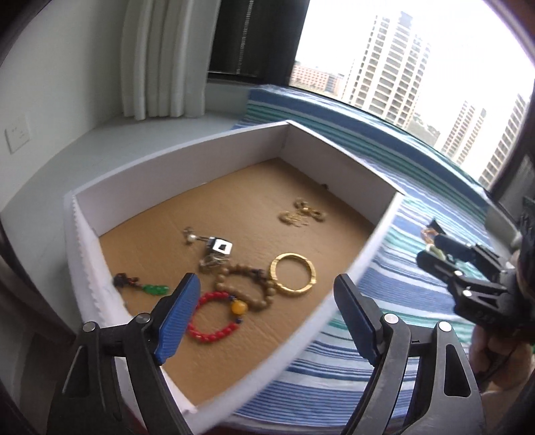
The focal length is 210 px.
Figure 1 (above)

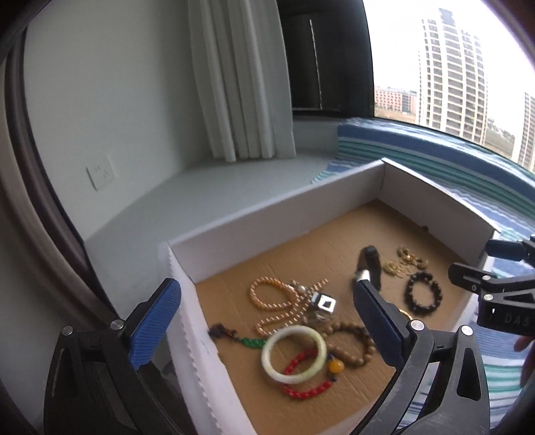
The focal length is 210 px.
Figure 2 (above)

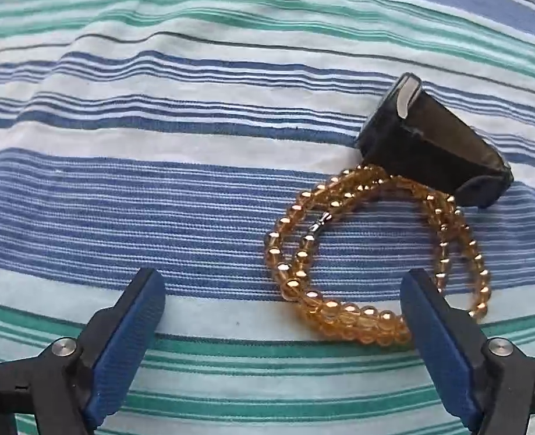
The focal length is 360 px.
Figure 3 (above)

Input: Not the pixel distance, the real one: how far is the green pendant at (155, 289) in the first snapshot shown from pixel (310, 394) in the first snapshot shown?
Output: 0.23m
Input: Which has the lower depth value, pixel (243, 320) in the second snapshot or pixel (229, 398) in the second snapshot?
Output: Pixel (229, 398) in the second snapshot
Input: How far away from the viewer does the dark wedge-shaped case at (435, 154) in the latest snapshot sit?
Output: 0.12m
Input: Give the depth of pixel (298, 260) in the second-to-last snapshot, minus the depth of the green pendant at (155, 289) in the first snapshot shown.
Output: 0.11m
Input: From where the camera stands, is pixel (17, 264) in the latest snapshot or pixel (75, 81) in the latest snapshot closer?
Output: Pixel (17, 264) in the latest snapshot
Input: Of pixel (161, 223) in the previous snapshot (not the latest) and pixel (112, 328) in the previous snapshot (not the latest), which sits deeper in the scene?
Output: Pixel (161, 223) in the previous snapshot (not the latest)
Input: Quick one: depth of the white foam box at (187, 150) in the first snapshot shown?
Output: 0.30m
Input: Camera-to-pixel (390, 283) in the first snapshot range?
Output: 0.31m
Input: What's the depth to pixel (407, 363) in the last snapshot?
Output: 0.12m
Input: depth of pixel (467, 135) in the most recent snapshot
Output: 0.12m
